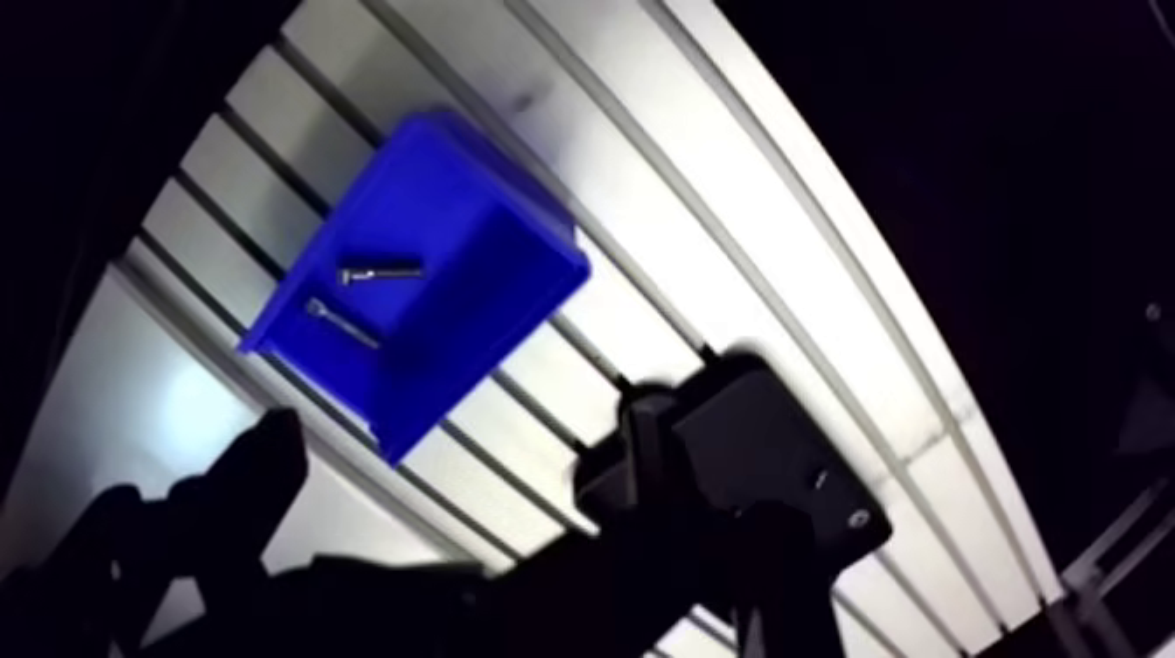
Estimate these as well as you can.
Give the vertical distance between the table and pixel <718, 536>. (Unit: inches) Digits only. 9.8
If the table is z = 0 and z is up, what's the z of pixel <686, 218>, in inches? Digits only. 0.0
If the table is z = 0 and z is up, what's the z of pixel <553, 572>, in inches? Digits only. 10.6
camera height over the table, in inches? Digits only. 13.3
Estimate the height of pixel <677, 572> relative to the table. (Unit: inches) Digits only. 10.1
